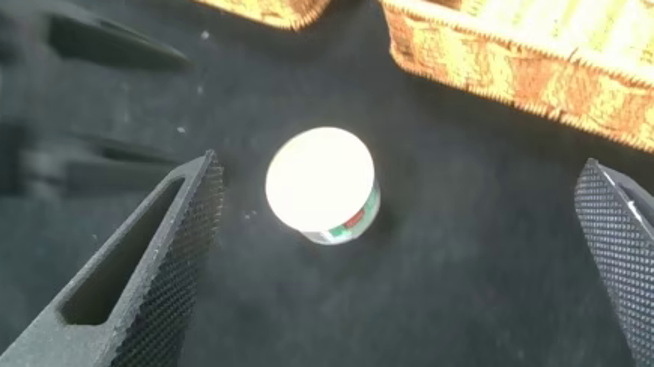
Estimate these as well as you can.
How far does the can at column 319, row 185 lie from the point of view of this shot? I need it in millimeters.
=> 294 mm
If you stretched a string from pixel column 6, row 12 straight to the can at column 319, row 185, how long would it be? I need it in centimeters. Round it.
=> 17 cm
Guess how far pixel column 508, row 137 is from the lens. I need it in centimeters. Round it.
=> 30 cm
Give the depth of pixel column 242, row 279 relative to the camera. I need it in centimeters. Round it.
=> 33 cm
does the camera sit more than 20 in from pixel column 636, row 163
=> no
